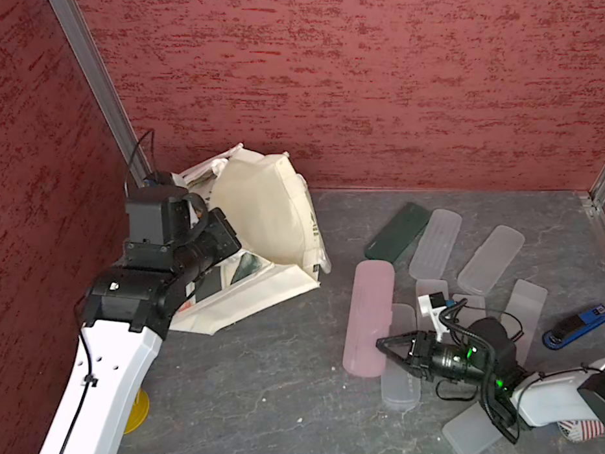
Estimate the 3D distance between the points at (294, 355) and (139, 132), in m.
0.653
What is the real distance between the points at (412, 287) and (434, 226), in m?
0.185
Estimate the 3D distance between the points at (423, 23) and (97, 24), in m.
0.638
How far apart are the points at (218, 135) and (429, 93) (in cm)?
50.3
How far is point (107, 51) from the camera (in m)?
0.969
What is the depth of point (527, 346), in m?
0.941
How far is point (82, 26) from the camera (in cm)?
91.0
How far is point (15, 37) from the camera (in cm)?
77.4
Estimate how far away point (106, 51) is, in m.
0.970
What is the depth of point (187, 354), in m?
0.949
